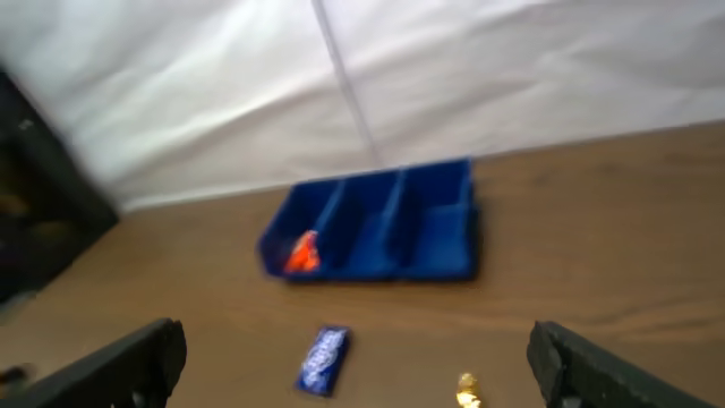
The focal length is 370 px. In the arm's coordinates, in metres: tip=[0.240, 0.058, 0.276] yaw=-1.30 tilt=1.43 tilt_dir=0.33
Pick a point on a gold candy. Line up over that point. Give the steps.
Gold candy: pixel (467, 387)
Spot straight below the gripper: below the picture
Gap right in the picture ≈ -0.001 m
Gap up in the picture ≈ 0.119 m
Picture right, in the arm's axes = (cos(yaw), sin(yaw)) = (cos(-1.30), sin(-1.30)) = (0.267, -0.964)
Picture up, in the arm's axes = (-sin(yaw), cos(yaw)) = (0.964, 0.267)
Move = gap right × picture right + gap up × picture up = -0.001 × (0.267, -0.964) + 0.119 × (0.964, 0.267) = (0.114, 0.033) m
Target = tip + move = (0.240, 0.058) + (0.114, 0.033) = (0.354, 0.091) m
Length of the move = √(0.114² + 0.033²) = 0.119 m
Lined up before moving (within 0.02 m)? 0.119 ≥ 0.02, so no
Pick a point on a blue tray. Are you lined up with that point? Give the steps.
Blue tray: pixel (391, 217)
Spot straight below the gripper: below the picture
Gap right in the picture ≈ -0.045 m
Gap up in the picture ≈ 0.315 m
Picture right, in the arm's axes = (cos(yaw), sin(yaw)) = (cos(-1.30), sin(-1.30)) = (0.267, -0.964)
Picture up, in the arm's axes = (-sin(yaw), cos(yaw)) = (0.964, 0.267)
Move = gap right × picture right + gap up × picture up = -0.045 × (0.267, -0.964) + 0.315 × (0.964, 0.267) = (0.292, 0.127) m
Target = tip + move = (0.240, 0.058) + (0.292, 0.127) = (0.532, 0.185) m
Length of the move = √(0.292² + 0.127²) = 0.318 m
Lined up (within 0.02 m)? 0.318 ≥ 0.02, so no
